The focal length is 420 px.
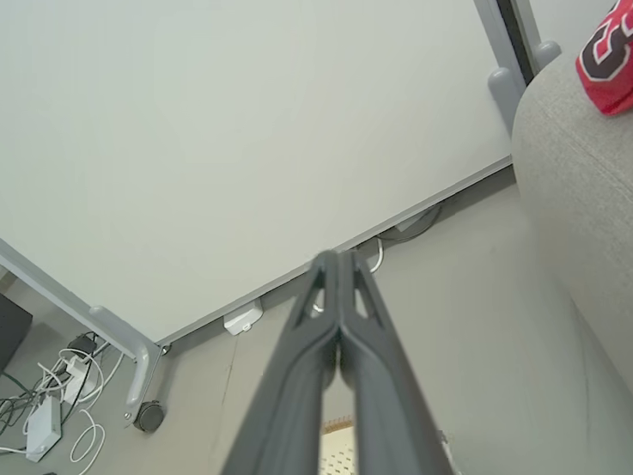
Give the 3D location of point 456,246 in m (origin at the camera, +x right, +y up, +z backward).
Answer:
(0.266, -0.016, -0.785)

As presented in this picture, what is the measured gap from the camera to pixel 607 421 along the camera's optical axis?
0.451m

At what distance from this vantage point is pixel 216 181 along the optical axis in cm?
78.1

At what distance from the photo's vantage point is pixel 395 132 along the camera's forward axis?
729 millimetres

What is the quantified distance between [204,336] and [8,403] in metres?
0.985

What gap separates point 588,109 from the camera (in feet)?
1.037

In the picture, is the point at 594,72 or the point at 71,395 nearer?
the point at 594,72

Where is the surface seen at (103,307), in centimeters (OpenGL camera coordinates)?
(-47.9, -15.9, -96.3)

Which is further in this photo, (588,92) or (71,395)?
(71,395)

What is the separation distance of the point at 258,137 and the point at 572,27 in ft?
1.767

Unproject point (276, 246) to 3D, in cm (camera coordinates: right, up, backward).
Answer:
(-8.4, -1.8, -87.0)

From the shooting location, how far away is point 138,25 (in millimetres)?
628

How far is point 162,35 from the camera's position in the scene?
2.087ft

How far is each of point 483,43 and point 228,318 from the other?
0.781m

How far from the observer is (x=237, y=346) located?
38.15 inches

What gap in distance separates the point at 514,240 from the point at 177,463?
760 mm

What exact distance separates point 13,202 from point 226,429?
0.582 metres

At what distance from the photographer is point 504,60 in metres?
0.663

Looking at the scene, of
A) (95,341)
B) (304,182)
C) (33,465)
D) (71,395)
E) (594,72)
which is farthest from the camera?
(95,341)

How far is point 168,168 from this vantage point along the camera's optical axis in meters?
0.764

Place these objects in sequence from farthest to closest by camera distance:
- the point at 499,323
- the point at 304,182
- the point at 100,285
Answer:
the point at 100,285
the point at 304,182
the point at 499,323

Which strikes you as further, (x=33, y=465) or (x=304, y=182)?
(x=33, y=465)

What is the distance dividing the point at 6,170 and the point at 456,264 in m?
0.822
